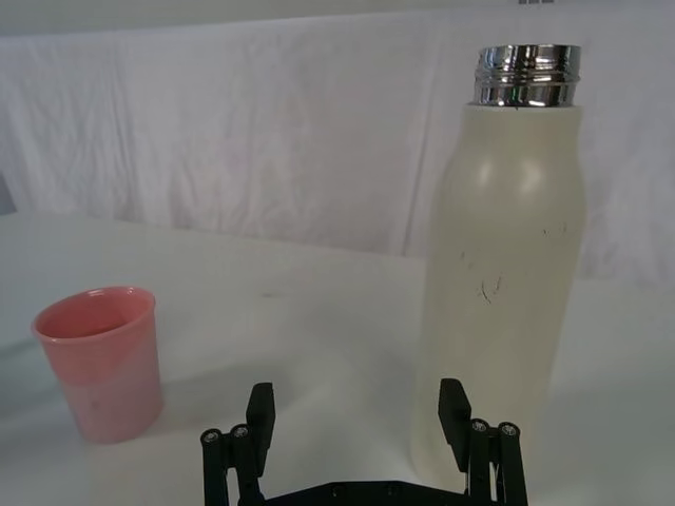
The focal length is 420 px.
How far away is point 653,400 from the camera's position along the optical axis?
11.87 inches

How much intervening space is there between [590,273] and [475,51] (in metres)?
0.327

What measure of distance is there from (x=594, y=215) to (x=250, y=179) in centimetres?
50.1

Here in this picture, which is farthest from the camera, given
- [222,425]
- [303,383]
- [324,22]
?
[324,22]

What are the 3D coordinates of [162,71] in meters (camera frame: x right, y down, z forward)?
(-0.287, -0.305, 0.665)

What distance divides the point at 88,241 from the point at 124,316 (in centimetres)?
42.1

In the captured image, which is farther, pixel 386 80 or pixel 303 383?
pixel 386 80

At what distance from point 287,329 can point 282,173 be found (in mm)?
331

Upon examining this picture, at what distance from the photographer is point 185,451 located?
0.260 meters

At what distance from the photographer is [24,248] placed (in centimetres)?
60.7

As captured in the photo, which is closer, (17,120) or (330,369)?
(330,369)

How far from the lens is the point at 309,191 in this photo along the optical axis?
0.648 m

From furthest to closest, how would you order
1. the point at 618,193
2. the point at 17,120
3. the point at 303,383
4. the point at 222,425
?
the point at 17,120
the point at 618,193
the point at 303,383
the point at 222,425

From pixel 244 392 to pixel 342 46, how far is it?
46.4 centimetres

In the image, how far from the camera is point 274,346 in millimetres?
369

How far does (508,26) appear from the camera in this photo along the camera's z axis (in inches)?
19.21

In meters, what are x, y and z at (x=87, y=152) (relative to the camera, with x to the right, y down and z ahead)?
(-0.472, -0.200, 0.766)

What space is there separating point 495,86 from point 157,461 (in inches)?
10.81

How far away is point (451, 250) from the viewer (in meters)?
0.182

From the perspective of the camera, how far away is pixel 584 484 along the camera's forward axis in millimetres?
237

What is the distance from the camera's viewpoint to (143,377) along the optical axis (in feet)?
0.865

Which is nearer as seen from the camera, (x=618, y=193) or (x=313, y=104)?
(x=618, y=193)

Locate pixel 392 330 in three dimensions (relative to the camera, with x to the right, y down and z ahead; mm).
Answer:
(49, 67, 393)
